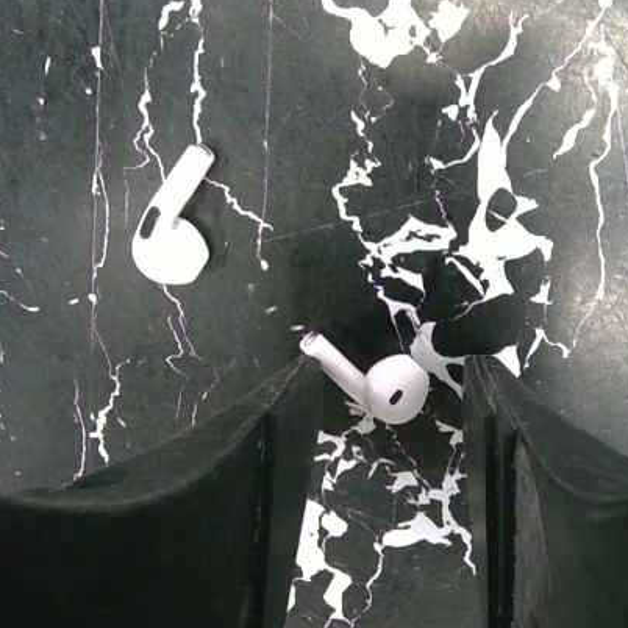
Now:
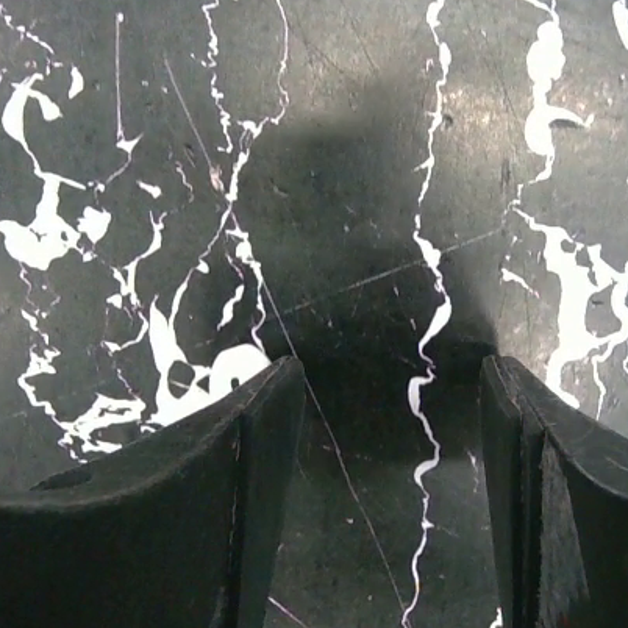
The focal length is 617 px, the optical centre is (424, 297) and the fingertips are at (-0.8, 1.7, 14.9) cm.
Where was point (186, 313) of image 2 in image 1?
[524, 135]
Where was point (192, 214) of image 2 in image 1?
[557, 20]
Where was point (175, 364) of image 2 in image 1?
[498, 192]
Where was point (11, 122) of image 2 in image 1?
out of view
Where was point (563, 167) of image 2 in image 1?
out of view
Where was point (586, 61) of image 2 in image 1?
out of view
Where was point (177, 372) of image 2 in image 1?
[499, 201]
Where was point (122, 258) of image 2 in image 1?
[469, 63]
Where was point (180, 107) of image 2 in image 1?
out of view
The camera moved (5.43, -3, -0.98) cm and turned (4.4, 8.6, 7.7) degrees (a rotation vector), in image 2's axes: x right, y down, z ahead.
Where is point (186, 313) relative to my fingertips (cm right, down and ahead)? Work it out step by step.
In image 1: (524, 135)
Lens distortion: small
Without the rotation = (524, 135) rotated by (-4.4, -8.6, -7.7) degrees = (411, 181)
Parallax in x = 411 - 186 = 225 px
Pixels from centre = 411 - 424 = -13 px
Depth = (focal length * move right - pixels from centre * move ahead) / parallax = (617 * 5.43 - (-13) * (-0.98)) / 225 = (3350.31 - 12.74) / 225 = 3337.57 / 225 = 14.8 cm
Right of the camera = (x - centre x) * depth / focal length = (186 - 424) * 14.8 / 617 = -5.7 cm
Down from the camera = (y - centre y) * depth / focal length = (313 - 297) * 14.8 / 617 = 0.4 cm
Offset = (right, down, depth) - fingertips = (-5.7, 0.4, 14.8) - (-0.8, 1.7, 14.9) = (-4.9, -1.3, -0.1) cm
Would the fingertips close on that exact spot? maybe
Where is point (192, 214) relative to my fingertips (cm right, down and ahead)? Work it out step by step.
In image 1: (557, 20)
Lens distortion: small
Without the rotation = (557, 20) rotated by (-4.4, -8.6, -7.7) degrees = (427, 71)
Parallax in x = 427 - 192 = 235 px
Pixels from centre = 427 - 424 = 3 px
Depth = (focal length * move right - pixels from centre * move ahead) / parallax = (617 * 5.43 - 3 * (-0.98)) / 235 = (3350.31 - (-2.94)) / 235 = 3353.25 / 235 = 14.3 cm
Right of the camera = (x - centre x) * depth / focal length = (192 - 424) * 14.3 / 617 = -5.4 cm
Down from the camera = (y - centre y) * depth / focal length = (214 - 297) * 14.3 / 617 = -1.9 cm
Offset = (right, down, depth) - fingertips = (-5.4, -1.9, 14.3) - (-0.8, 1.7, 14.9) = (-4.6, -3.6, -0.6) cm
Would the fingertips close on that exact spot? no
